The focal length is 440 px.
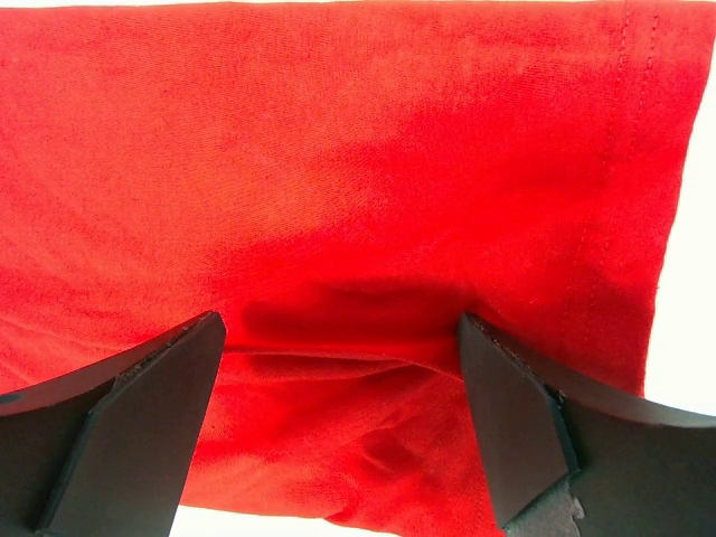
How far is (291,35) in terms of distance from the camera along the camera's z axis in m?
0.131

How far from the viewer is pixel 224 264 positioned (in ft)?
0.540

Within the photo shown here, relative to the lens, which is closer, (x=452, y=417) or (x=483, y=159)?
(x=483, y=159)

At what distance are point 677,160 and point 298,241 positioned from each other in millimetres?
115

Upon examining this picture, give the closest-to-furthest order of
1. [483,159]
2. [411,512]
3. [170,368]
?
[170,368] → [483,159] → [411,512]

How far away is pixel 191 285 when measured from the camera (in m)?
0.171

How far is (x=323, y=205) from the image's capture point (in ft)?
0.485

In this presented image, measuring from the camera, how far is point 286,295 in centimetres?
16.3

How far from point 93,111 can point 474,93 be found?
133 mm

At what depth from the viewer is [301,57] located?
0.435ft

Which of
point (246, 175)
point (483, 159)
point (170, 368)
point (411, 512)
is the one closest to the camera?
point (170, 368)

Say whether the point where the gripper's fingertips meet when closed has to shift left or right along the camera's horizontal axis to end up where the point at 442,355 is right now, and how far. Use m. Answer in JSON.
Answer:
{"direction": "right", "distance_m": 0.036}

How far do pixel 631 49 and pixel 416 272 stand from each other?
85 mm

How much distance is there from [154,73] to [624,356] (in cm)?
18.1

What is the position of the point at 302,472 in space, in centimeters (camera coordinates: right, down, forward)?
(-2.3, 8.3, 18.3)

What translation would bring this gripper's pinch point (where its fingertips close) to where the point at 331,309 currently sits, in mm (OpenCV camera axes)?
(-3, -4, 11)

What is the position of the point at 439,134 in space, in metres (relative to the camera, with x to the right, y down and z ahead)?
(0.024, -0.042, 0.131)

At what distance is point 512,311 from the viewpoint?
145 millimetres

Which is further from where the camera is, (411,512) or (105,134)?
(411,512)

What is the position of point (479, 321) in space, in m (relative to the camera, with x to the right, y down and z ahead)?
(0.037, 0.014, 0.136)

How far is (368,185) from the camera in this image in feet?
0.465

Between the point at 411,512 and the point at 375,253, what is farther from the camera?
the point at 411,512

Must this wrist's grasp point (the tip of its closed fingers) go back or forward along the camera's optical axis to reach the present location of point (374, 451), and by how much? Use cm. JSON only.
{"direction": "forward", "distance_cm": 2.5}

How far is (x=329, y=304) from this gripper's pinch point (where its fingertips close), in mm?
13

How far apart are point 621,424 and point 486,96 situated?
96 mm

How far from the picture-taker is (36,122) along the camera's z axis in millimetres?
163

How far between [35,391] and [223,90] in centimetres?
10.3
